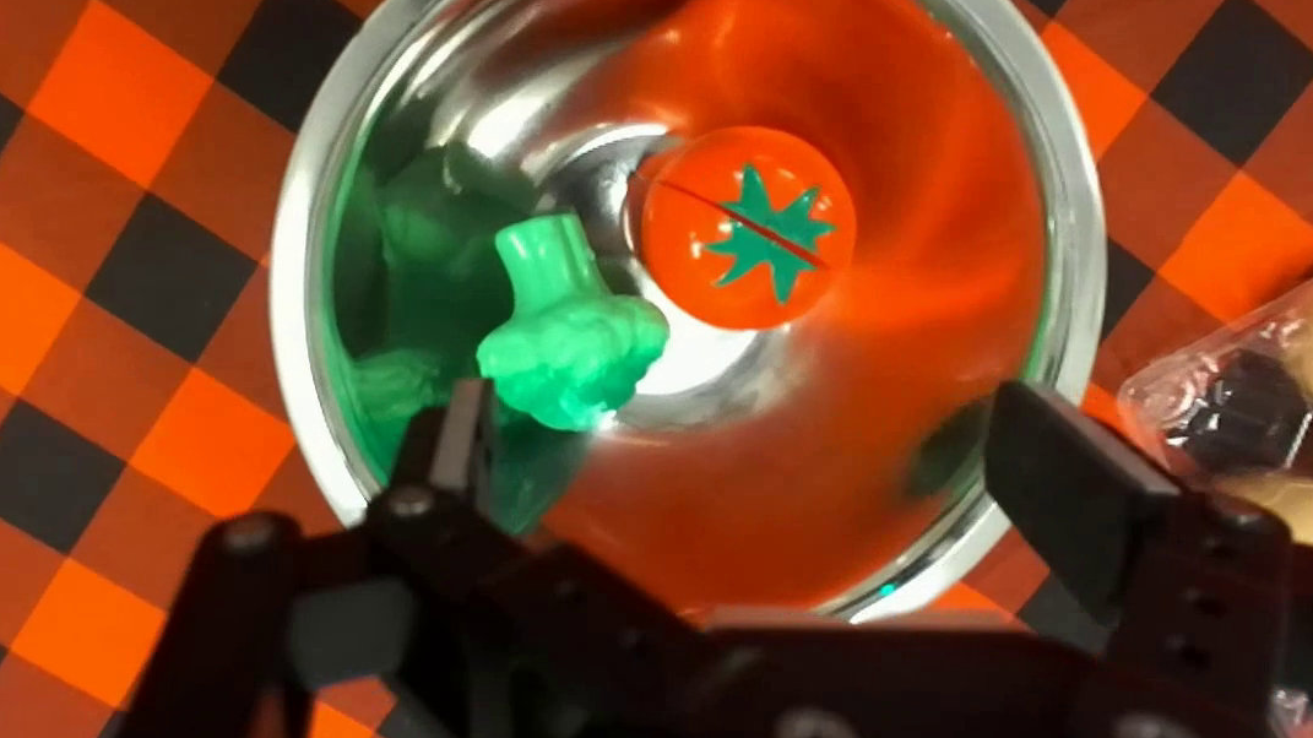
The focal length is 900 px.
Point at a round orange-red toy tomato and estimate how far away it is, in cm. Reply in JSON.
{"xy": [698, 254], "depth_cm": 23.7}
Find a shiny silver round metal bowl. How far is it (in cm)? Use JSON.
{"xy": [1077, 234], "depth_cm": 20.1}
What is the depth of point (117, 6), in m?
0.268
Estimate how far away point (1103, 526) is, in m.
0.129
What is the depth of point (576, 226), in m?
0.261
